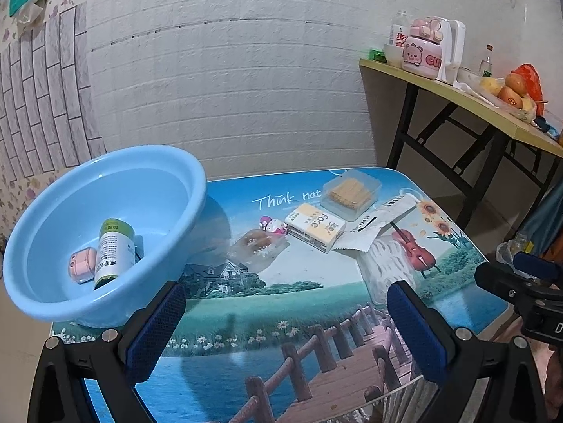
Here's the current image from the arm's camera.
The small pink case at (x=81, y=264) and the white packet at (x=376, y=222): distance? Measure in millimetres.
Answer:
357 millimetres
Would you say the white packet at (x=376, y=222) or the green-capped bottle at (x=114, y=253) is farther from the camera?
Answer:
the white packet
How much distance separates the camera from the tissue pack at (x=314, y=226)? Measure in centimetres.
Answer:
28.2 centimetres
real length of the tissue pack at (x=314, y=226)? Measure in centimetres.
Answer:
6.5 centimetres
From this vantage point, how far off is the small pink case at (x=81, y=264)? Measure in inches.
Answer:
7.8 inches
